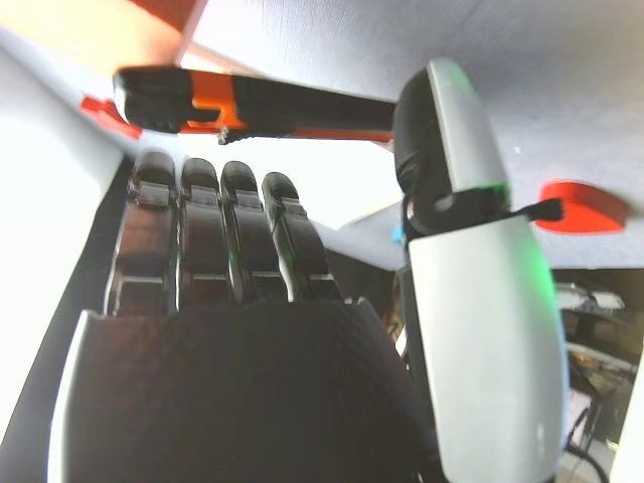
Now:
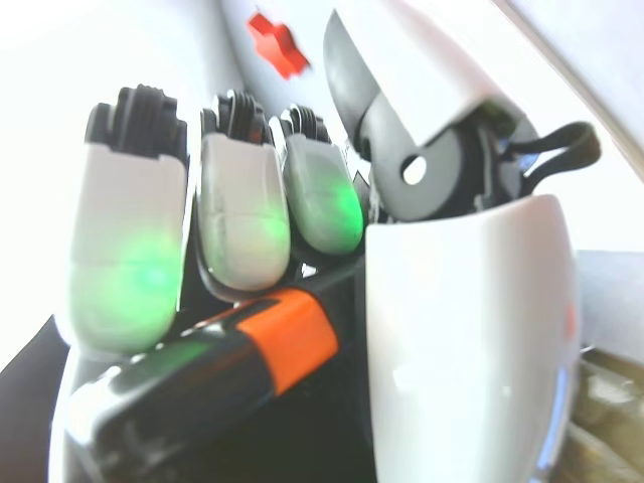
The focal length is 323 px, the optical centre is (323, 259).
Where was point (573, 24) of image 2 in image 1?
[260, 57]
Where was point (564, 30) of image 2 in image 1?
[259, 62]
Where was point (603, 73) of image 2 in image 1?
[301, 79]
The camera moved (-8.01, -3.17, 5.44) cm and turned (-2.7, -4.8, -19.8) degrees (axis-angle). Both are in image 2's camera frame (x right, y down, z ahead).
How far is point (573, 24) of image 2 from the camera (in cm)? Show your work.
In image 1: (260, 57)
Lens distortion: too large to triangulate
Depth by eye ~ 12.1 cm
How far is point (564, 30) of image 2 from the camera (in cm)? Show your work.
In image 1: (259, 62)
Lens distortion: too large to triangulate
Depth by eye ~ 12.6 cm
